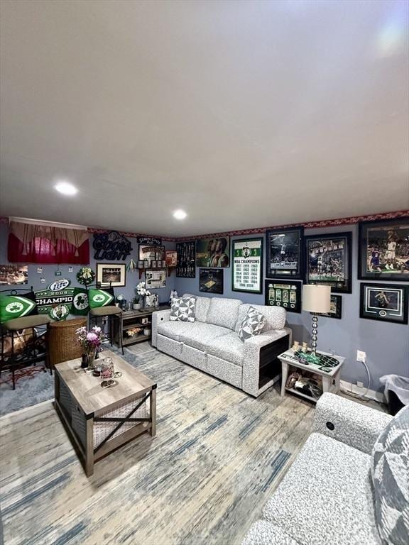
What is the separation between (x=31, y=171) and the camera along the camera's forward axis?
156cm

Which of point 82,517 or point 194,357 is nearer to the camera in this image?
point 82,517

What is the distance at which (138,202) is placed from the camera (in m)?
2.28

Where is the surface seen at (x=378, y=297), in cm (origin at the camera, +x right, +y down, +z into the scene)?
(210, 30, 266)

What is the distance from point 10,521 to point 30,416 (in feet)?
3.41

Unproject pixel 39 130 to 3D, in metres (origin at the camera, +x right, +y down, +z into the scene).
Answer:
(-0.82, -0.70, 1.09)

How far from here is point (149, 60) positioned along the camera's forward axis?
72 cm

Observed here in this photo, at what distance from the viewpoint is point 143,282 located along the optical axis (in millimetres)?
4691

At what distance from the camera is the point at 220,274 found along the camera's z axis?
4379 millimetres

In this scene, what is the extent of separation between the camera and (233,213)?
2723 mm

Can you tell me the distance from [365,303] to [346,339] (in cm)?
54

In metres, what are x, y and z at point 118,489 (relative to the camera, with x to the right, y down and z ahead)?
(-0.59, 1.49, 1.52)

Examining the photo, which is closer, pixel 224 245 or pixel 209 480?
pixel 209 480

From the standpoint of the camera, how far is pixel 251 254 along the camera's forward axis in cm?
386

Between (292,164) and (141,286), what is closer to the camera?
(292,164)

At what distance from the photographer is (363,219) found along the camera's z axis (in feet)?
8.96

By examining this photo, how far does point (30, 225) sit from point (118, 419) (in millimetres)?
3091

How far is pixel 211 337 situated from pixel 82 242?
8.89 ft

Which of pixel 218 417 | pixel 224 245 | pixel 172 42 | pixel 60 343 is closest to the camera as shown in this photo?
pixel 172 42

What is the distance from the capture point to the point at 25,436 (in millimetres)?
1968

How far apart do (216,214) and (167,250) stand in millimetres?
2561

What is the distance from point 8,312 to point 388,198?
15.6 feet

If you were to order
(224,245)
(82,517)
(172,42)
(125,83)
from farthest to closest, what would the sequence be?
(224,245) → (82,517) → (125,83) → (172,42)
